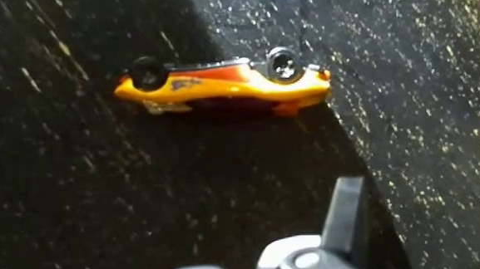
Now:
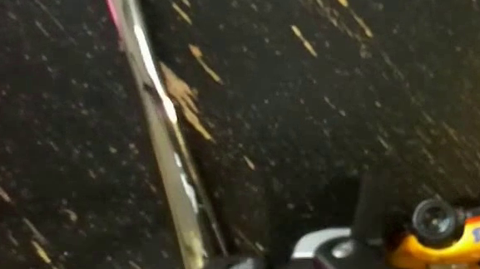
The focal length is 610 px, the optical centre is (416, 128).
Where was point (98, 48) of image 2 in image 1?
out of view
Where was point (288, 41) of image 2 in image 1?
[17, 79]
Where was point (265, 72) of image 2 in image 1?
out of view
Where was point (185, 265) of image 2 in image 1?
out of view
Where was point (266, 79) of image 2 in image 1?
out of view
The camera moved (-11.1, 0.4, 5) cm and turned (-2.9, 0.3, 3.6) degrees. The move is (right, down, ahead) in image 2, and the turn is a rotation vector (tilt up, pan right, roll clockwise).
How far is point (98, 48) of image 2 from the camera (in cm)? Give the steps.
In image 1: out of view, so can't triangulate
Estimated depth: about 15.6 cm
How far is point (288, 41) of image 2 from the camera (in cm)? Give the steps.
In image 1: (17, 79)
Lens distortion: small
Corrected for the turn = (17, 79) rotated by (2.9, -0.3, -3.6) degrees = (7, 73)
Shift in x = 7 - 288 = -281 px
Pixels from centre = 7 - 416 = -409 px
Depth = (focal length * move right - pixels from centre * move ahead) / shift = (610 * (-11.1) - (-409) * 5) / (-281) = (-6771 - (-2045)) / (-281) = -4726 / (-281) = 16.8 cm
